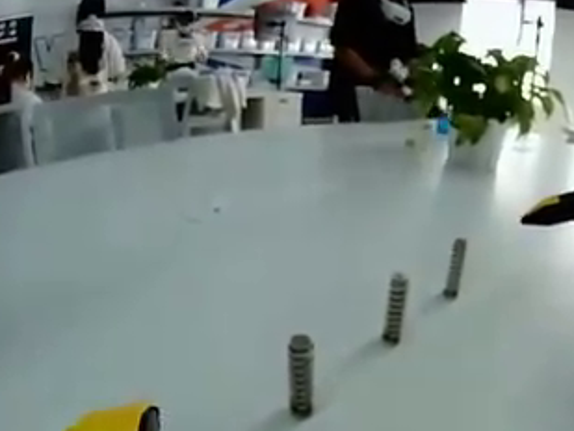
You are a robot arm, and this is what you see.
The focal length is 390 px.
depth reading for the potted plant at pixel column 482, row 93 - 31.2 inches.
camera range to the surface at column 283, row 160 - 33.8 inches.
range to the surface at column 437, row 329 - 11.7 inches.
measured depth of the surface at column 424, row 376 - 9.8 inches.
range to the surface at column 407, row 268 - 15.6 inches.
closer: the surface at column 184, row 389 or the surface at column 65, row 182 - The surface at column 184, row 389.
